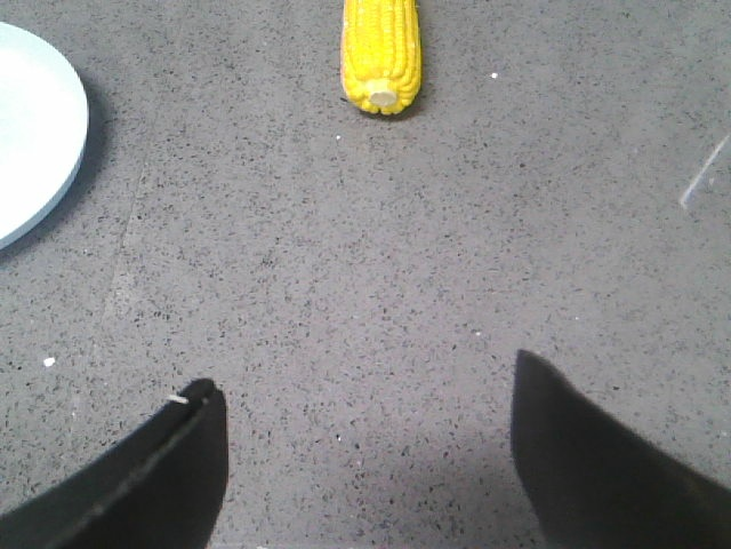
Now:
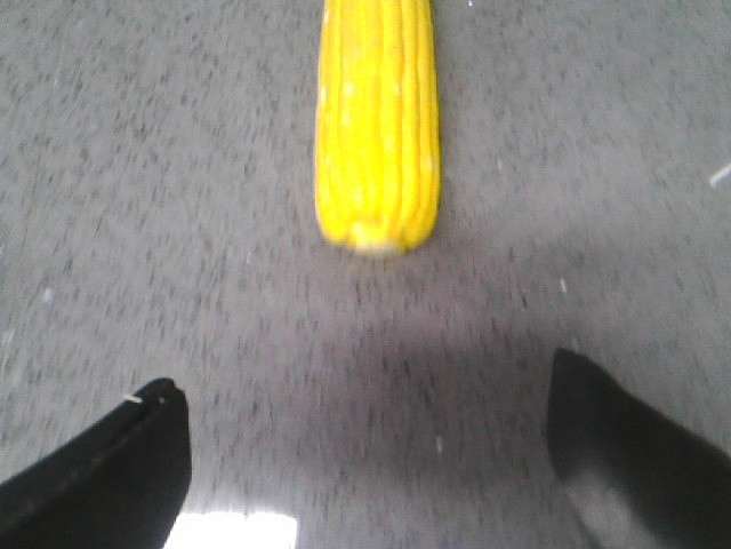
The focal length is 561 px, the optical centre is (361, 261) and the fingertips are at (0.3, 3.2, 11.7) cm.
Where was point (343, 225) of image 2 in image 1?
[359, 84]
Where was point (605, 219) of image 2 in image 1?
[538, 100]
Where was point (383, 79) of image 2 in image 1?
[382, 4]
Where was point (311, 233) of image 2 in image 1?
[339, 113]
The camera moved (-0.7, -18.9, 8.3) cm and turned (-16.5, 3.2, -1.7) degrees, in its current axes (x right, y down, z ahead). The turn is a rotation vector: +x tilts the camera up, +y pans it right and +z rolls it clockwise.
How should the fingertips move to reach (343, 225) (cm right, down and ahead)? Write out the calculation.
Match in image 1: (359, 84)
Lens distortion: small
With the camera's turn undone = (359, 84) rotated by (16.5, -3.2, 1.7) degrees = (333, -119)
Shift in y = -119 - 225 = -344 px
Pixels from centre = -119 - 261 = -380 px
Depth = (focal length · move down - pixels from centre · move ahead) / shift = (561 · (-18.9) - (-380) · 8.3) / (-344) = (-10602.9 - (-3154)) / (-344) = -7448.9 / (-344) = 21.7 cm
Right of the camera = (x - centre x) · depth / focal length = (343 - 361) · 21.7 / 561 = -0.7 cm
Down from the camera = (y - centre y) · depth / focal length = (225 - 261) · 21.7 / 561 = -1.4 cm
From the fingertips = (right, down, depth) - fingertips = (-0.7, -1.4, 21.7) - (0.3, 3.2, 11.7) = (-1.0, -4.6, 10.0) cm
Between the fingers? no
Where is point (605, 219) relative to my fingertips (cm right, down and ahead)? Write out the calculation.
Match in image 1: (538, 100)
Lens distortion: small
With the camera's turn undone = (538, 100) rotated by (16.5, -3.2, 1.7) degrees = (533, -86)
Shift in y = -86 - 219 = -305 px
Pixels from centre = -86 - 261 = -347 px
Depth = (focal length · move down - pixels from centre · move ahead) / shift = (561 · (-18.9) - (-347) · 8.3) / (-305) = (-10602.9 - (-2880.1)) / (-305) = -7722.8 / (-305) = 25.3 cm
Right of the camera = (x - centre x) · depth / focal length = (605 - 361) · 25.3 / 561 = 11.0 cm
Down from the camera = (y - centre y) · depth / focal length = (219 - 261) · 25.3 / 561 = -1.9 cm
From the fingertips = (right, down, depth) - fingertips = (11.0, -1.9, 25.3) - (0.3, 3.2, 11.7) = (10.7, -5.1, 13.6) cm
Between the fingers? no
